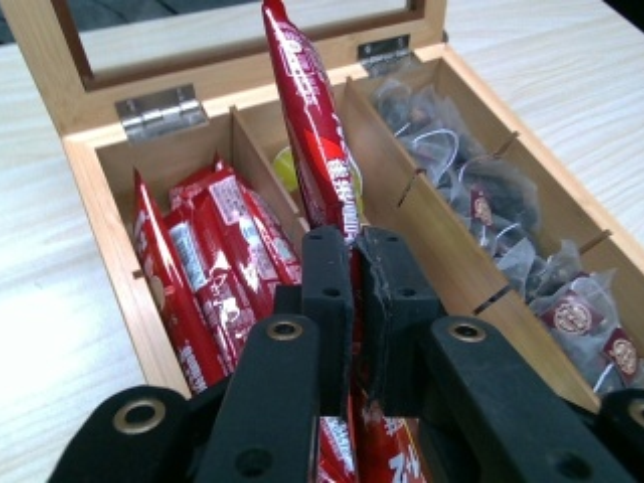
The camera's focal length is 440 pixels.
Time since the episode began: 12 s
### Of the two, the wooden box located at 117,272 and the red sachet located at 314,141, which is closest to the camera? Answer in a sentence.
The red sachet sits closer.

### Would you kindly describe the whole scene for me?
An open wooden box with a hinged lid sits on a pale, wood-grained surface. Its compartments hold shiny red packets on the left and translucent pouches with dark red tags on the right. A black gripper reaches in from the bottom of the view, in front of the box.

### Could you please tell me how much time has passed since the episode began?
12 seconds have passed since the episode began.

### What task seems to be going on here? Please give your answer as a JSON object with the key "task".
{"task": "picking up or placing a red stick packet at a compartmented wooden box"}

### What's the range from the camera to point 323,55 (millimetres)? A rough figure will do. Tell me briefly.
Somewhere near 239 millimeters.

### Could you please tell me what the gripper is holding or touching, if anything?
The gripper is holding a slim red packet between its black fingers.

